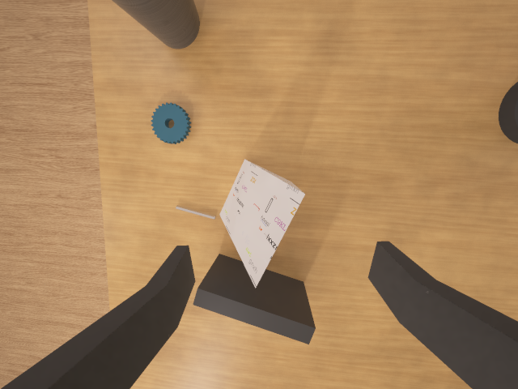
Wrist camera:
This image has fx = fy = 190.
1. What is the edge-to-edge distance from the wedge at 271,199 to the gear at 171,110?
9.0 cm.
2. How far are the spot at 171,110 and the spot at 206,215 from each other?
15.9 cm.
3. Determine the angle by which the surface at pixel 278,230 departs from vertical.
31°.
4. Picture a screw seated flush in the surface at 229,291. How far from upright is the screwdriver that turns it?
90°.
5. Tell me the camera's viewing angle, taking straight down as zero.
10°.
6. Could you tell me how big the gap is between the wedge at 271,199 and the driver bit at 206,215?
0.6 cm.
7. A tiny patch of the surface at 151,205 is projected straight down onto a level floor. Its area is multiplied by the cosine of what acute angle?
0°.
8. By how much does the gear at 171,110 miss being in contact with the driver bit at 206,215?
9.3 cm.
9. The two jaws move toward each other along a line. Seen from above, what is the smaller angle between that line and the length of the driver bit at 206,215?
16°.
